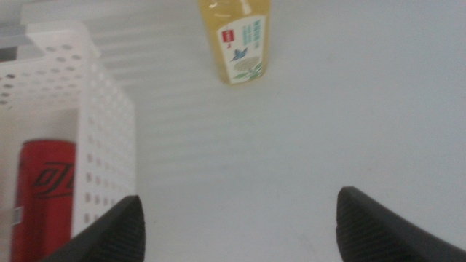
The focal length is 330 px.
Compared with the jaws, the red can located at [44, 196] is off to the left.
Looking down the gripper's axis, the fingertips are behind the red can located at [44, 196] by 15.3 centimetres.
